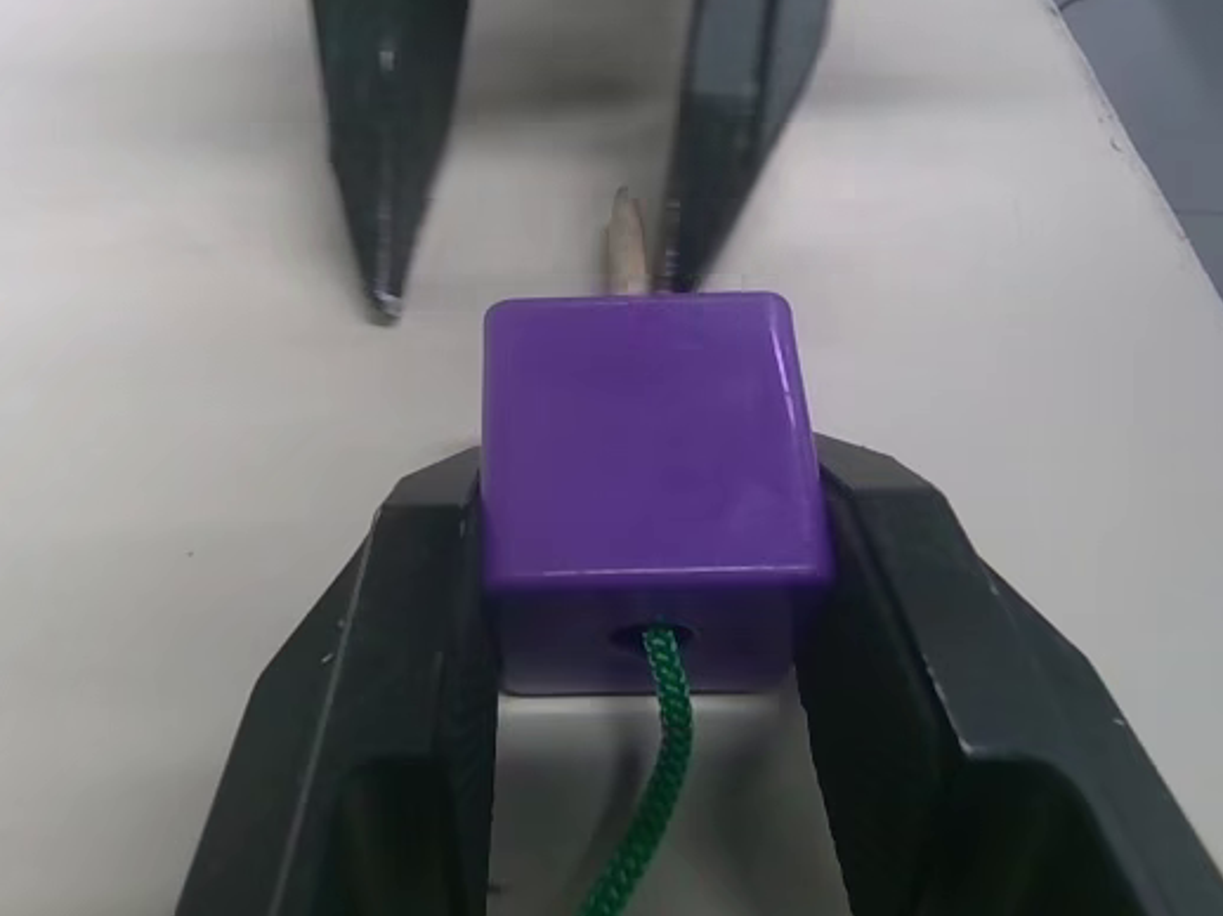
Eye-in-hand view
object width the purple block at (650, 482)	0.028m
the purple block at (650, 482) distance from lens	0.078m
